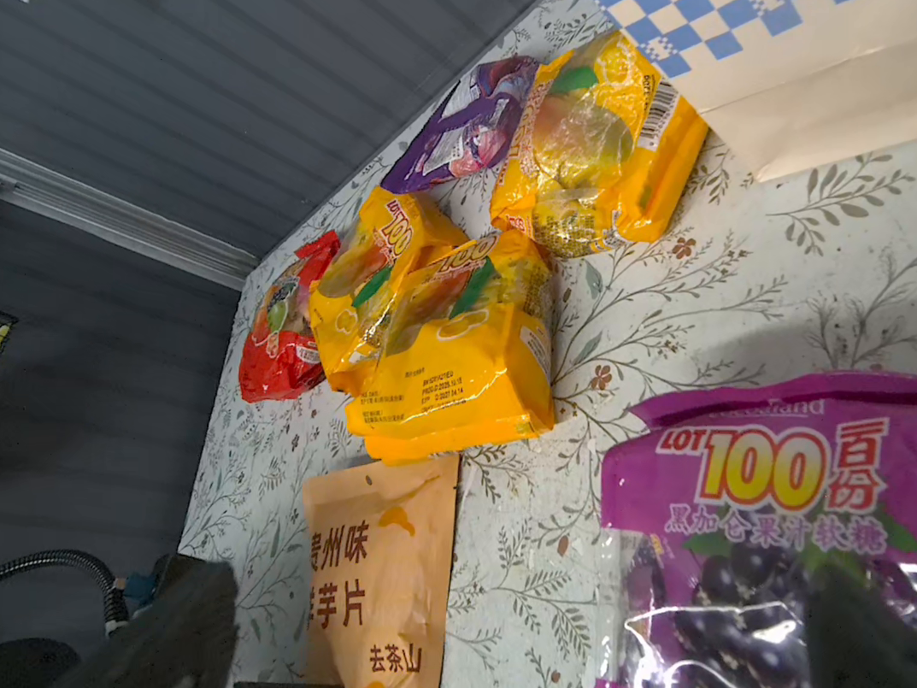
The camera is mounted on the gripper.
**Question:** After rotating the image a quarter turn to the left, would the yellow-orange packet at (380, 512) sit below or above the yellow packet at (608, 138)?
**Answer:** Below

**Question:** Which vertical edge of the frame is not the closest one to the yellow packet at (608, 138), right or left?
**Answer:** Left

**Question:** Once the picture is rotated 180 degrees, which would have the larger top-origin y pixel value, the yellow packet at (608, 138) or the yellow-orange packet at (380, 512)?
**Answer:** The yellow packet

